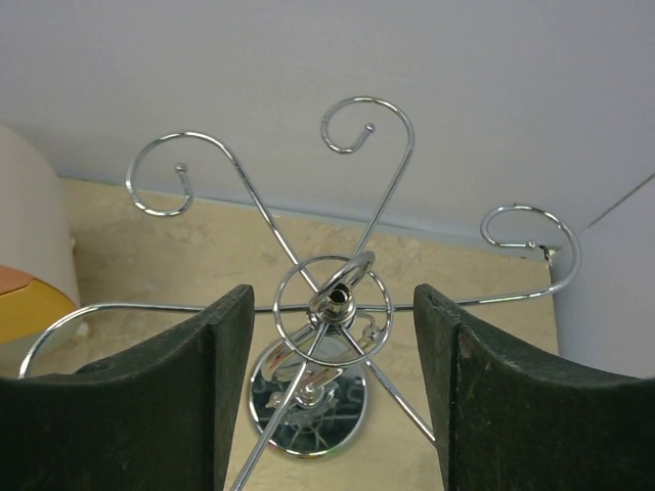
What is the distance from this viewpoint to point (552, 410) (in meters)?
0.057

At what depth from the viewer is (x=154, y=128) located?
1.621 ft

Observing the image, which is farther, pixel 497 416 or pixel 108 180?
pixel 108 180

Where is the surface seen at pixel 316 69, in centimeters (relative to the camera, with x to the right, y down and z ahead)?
(-1.7, -18.0, 39.6)

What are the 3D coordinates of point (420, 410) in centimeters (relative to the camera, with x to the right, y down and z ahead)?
(10.3, 19.2, 48.1)

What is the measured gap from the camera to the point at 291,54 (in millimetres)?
385

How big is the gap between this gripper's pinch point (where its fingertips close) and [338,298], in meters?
0.022

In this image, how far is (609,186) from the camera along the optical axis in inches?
19.34

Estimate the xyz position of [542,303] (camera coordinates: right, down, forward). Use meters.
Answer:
(0.293, 0.074, 0.561)

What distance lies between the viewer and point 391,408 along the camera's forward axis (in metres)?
0.478

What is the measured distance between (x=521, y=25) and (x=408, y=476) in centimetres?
46.3

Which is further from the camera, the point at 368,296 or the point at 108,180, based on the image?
the point at 108,180

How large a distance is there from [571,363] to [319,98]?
39.9cm

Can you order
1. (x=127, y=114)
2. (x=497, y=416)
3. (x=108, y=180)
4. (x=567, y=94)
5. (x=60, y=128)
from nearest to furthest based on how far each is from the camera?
(x=497, y=416), (x=567, y=94), (x=127, y=114), (x=60, y=128), (x=108, y=180)

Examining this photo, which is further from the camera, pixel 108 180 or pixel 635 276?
pixel 108 180

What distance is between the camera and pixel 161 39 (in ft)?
1.268

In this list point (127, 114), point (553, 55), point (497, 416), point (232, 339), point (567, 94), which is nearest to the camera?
point (497, 416)

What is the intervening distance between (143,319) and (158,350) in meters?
0.459

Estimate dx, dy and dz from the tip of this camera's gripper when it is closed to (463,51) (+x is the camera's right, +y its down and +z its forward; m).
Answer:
(0.118, -0.197, 0.212)

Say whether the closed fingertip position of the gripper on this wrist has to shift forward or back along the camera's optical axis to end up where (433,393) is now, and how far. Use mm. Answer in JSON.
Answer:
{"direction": "back", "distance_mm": 24}

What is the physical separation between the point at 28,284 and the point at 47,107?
0.887 feet

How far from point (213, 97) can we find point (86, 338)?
12.75 inches

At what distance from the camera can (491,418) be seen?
7.9 centimetres

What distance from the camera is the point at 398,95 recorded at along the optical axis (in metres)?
0.412

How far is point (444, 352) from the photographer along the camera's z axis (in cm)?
11.1

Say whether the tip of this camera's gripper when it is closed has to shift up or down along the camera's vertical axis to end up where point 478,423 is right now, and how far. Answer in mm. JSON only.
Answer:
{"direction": "down", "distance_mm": 22}

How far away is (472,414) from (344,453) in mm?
411
